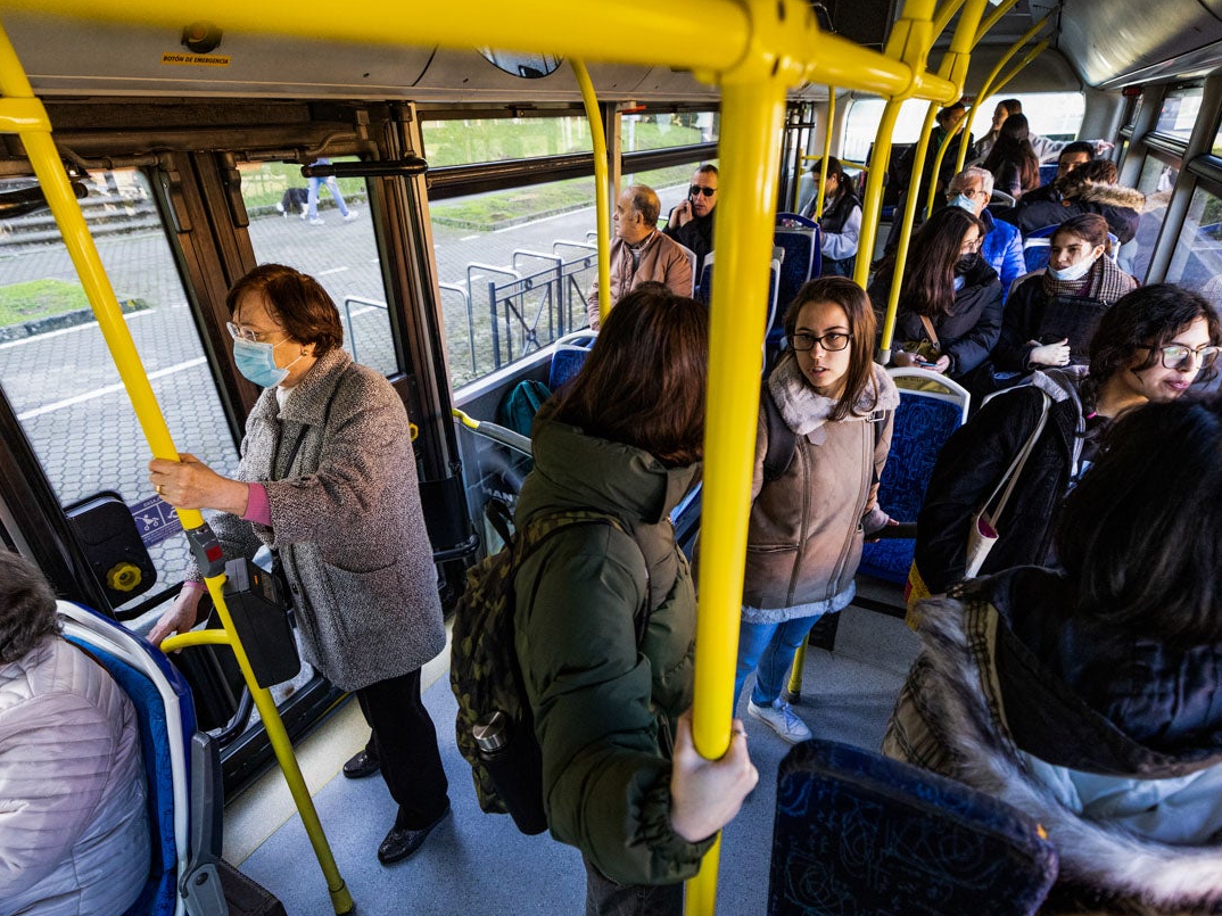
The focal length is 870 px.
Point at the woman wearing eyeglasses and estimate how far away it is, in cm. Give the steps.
Location: (330, 526)
Edge pixels: (254, 270), (415, 849)
Size in pixels = √((415 − 254)² + (849 − 270)²) = 601 px
Actual size ≈ 138.3 cm
Depth = focal length × actual size ÷ size in pixels = 870 × 138.3 ÷ 601 = 200.2 cm
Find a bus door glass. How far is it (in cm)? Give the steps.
Location: (75, 354)
Edge pixels: (9, 183), (187, 572)
Size in pixels = √((187 − 9)² + (572 − 183)²) = 428 px
Actual size ≈ 104.8 cm
Depth = focal length × actual size ÷ size in pixels = 870 × 104.8 ÷ 428 = 213.0 cm
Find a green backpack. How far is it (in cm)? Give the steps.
Location: (502, 675)
Edge pixels: (489, 811), (525, 526)
Size in pixels = √((525 − 489)² + (811 − 526)²) = 287 px
Actual size ≈ 44.7 cm
Depth = focal length × actual size ÷ size in pixels = 870 × 44.7 ÷ 287 = 135.5 cm
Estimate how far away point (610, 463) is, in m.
1.245
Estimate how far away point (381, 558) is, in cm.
207.0
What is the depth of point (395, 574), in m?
2.117
